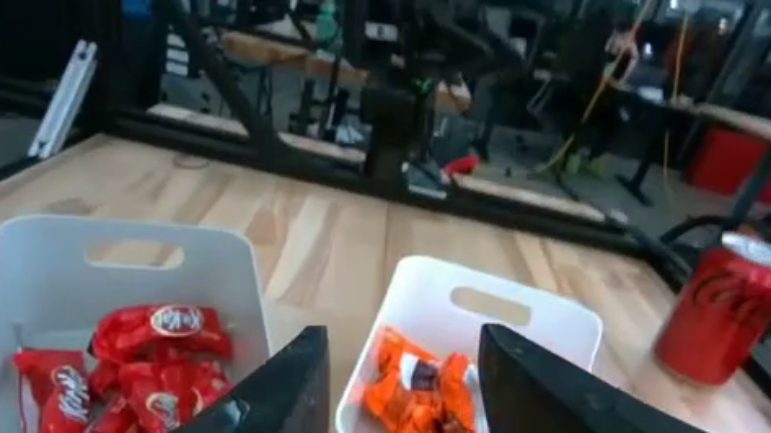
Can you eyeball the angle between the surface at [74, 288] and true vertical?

4°

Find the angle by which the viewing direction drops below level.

22°

